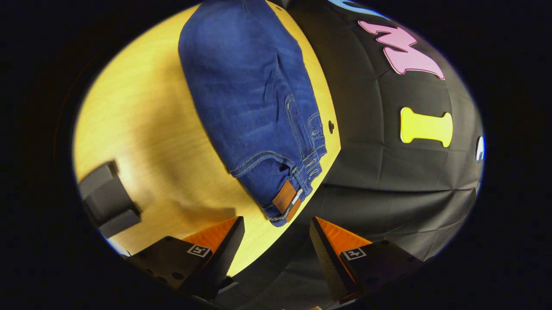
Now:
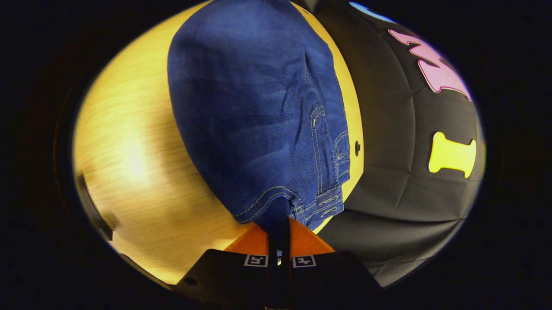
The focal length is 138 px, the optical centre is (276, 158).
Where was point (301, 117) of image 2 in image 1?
[278, 103]
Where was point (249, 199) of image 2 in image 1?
[251, 161]
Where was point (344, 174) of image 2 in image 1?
[320, 147]
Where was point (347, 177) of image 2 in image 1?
[324, 151]
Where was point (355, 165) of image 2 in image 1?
[331, 141]
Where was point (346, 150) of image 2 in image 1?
[319, 128]
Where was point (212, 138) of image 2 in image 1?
[224, 121]
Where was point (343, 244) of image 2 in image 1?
[338, 218]
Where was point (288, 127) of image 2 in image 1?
[270, 110]
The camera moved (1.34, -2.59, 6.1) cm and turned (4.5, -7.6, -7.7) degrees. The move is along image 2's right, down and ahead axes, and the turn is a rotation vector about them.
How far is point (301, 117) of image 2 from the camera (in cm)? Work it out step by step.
Match in image 1: (278, 103)
Lens distortion: too large to triangulate
Depth by eye ≈ 15.3 cm
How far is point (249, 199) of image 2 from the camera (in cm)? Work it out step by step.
Match in image 1: (251, 161)
Lens distortion: too large to triangulate
Depth by eye ≈ 11.6 cm
